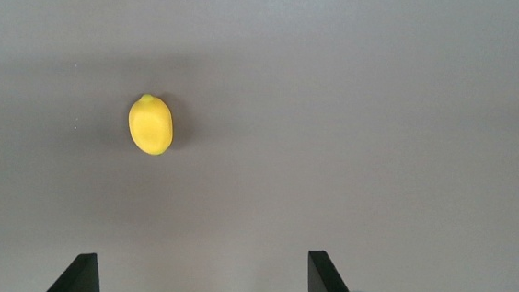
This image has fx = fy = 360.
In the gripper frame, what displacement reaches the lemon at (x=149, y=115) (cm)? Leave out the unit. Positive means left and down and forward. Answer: 9.3, -3.9, 33.8
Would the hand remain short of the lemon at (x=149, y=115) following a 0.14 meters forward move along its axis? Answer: yes
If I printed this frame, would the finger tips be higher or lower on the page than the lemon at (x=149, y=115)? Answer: lower
